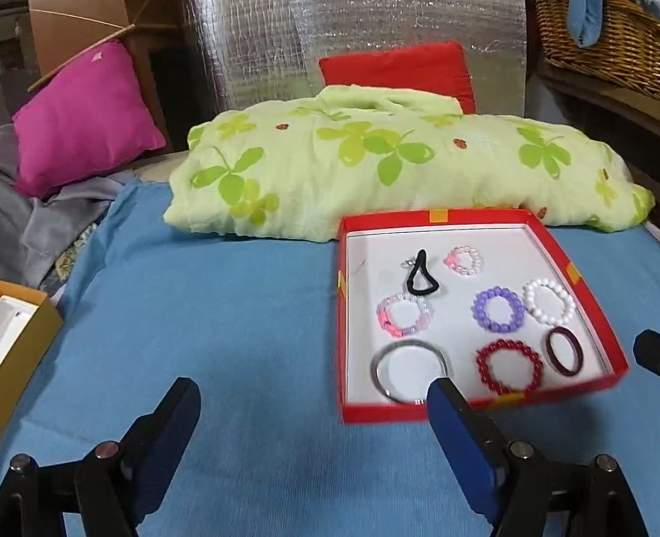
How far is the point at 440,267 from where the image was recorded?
1.187 feet

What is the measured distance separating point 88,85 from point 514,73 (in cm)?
114.1

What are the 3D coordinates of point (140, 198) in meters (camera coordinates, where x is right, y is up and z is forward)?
(-0.357, 0.138, 0.548)

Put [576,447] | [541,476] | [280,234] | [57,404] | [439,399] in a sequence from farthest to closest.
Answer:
[280,234] > [57,404] > [576,447] > [439,399] > [541,476]

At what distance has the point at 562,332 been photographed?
263 mm

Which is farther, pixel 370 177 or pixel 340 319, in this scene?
pixel 370 177

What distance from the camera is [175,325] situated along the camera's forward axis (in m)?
0.342

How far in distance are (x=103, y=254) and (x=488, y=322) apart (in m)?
0.581

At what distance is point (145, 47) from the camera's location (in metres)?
0.642

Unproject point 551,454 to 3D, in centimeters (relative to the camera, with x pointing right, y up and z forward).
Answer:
(17.5, -13.8, 18.4)

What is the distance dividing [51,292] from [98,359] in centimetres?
25.3

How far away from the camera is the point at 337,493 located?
0.193m

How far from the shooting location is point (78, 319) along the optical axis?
0.369 meters

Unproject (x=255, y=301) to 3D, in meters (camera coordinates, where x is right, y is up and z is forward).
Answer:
(-0.083, -0.036, 0.360)

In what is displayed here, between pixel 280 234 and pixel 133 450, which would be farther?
pixel 280 234

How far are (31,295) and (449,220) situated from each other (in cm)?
61.2

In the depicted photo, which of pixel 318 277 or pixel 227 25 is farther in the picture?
pixel 227 25

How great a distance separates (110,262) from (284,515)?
48.8 cm

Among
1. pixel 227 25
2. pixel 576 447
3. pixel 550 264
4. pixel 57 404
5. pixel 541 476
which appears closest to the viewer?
pixel 541 476

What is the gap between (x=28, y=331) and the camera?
0.980 feet

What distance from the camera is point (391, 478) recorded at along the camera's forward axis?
19.8 centimetres

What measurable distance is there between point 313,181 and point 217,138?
0.197 metres

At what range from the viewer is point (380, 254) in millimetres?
395
